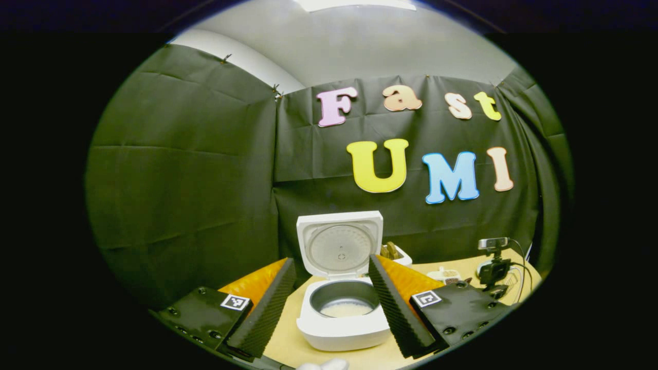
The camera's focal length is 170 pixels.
camera proximity the inner pot near x=345, y=303 vs the spot at pixel x=207, y=139 = the inner pot near x=345, y=303
camera proximity the spot at pixel x=394, y=291 vs the spot at pixel x=351, y=99 = the spot at pixel x=394, y=291
viewer distance to the spot at pixel x=318, y=184 = 101.8 cm
camera range to the spot at pixel x=367, y=164 = 92.8 cm
